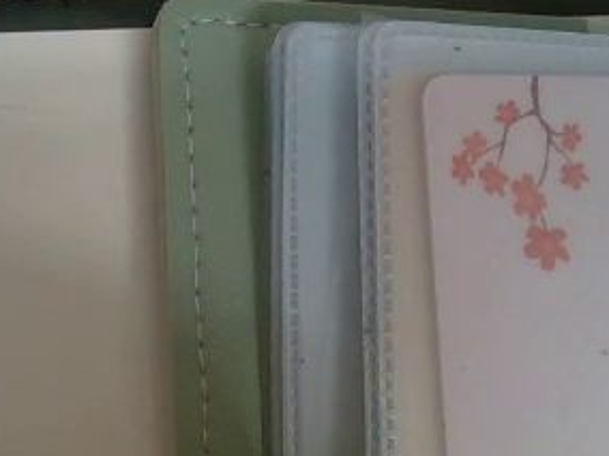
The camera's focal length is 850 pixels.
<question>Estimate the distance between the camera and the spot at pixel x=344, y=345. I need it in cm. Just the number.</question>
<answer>9.4</answer>
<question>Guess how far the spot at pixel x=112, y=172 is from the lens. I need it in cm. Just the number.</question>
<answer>9.5</answer>
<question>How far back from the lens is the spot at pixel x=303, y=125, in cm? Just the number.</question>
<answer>9.5</answer>
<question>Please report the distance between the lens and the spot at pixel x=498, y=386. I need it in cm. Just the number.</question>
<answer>9.8</answer>
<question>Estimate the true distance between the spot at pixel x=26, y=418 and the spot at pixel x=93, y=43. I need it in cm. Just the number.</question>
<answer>4.2</answer>
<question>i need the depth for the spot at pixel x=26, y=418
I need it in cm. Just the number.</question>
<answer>9.0</answer>
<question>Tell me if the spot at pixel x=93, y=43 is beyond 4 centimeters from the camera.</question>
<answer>yes</answer>
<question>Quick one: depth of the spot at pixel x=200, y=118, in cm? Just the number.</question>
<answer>9.8</answer>
